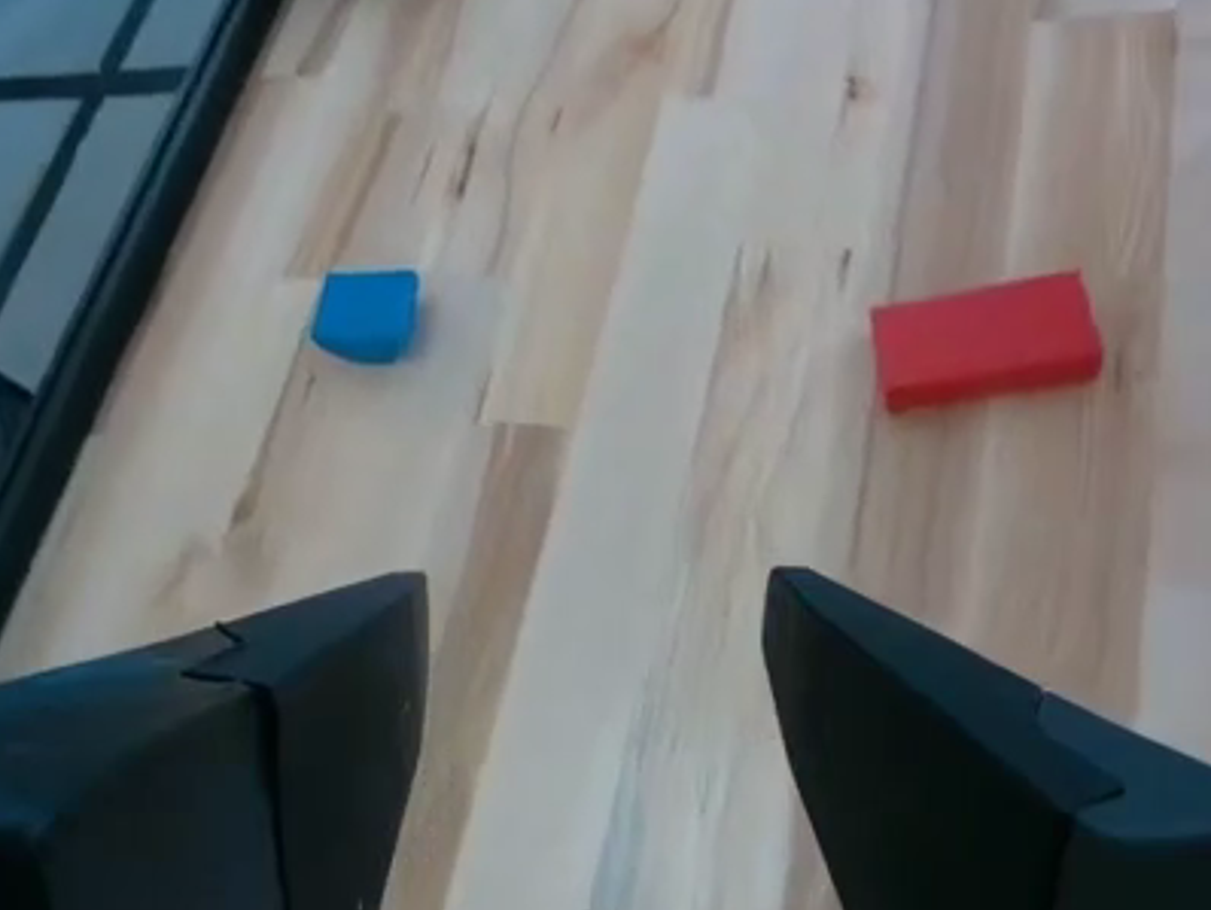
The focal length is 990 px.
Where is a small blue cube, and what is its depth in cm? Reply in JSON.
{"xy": [366, 302], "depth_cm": 38.6}
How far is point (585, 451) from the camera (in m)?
0.346
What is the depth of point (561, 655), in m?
0.319
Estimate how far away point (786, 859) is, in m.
0.271
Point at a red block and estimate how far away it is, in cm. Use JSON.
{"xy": [1002, 339], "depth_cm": 29.5}
